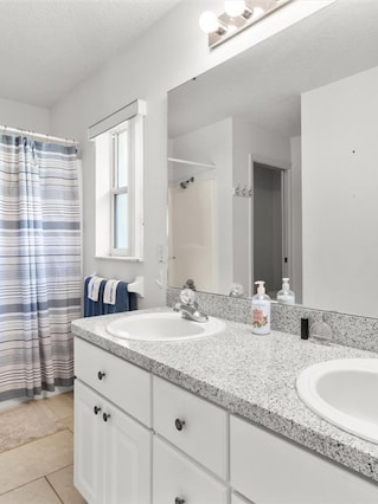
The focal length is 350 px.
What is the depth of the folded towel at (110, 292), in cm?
215.6
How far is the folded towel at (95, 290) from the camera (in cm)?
230.7
